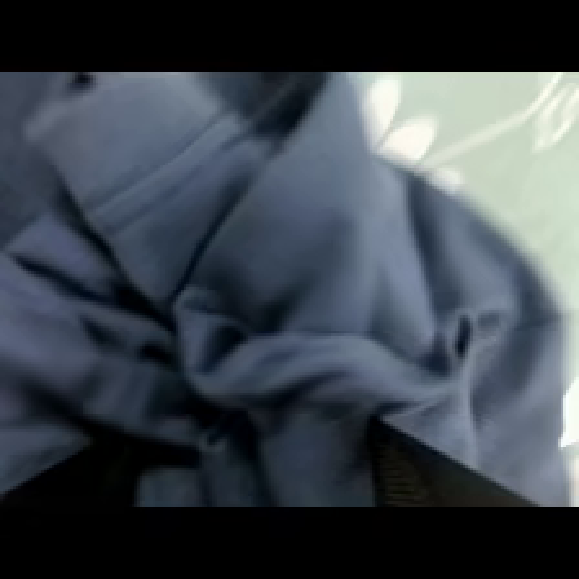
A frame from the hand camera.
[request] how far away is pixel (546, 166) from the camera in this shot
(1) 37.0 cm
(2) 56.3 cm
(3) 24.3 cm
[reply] (3)
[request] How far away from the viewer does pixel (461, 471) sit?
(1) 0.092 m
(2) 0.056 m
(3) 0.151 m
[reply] (3)
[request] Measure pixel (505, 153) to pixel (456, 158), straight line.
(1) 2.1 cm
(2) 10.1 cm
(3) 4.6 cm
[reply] (1)
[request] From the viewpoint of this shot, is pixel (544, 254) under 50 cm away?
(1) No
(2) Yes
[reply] (2)
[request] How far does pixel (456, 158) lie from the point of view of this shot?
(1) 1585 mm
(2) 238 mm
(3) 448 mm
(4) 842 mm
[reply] (2)
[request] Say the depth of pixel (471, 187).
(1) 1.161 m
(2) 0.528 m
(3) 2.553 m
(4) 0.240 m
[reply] (4)
